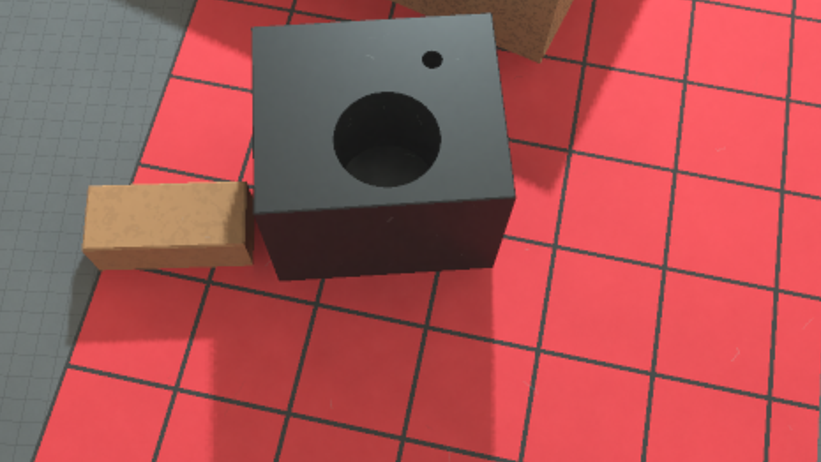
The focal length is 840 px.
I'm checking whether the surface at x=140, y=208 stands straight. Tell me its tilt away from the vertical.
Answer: approx. 90°
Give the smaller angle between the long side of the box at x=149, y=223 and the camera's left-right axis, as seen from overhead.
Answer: approx. 2°
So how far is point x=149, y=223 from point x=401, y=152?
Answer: approx. 9 cm
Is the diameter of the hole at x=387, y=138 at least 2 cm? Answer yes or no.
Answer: yes
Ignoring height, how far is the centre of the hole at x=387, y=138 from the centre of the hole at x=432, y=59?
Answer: approx. 3 cm
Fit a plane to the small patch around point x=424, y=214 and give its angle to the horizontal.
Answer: approx. 90°
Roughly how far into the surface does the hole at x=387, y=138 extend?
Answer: approx. 4 cm
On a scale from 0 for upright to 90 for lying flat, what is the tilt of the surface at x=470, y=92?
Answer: approx. 90°
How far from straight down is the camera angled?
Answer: approx. 22°
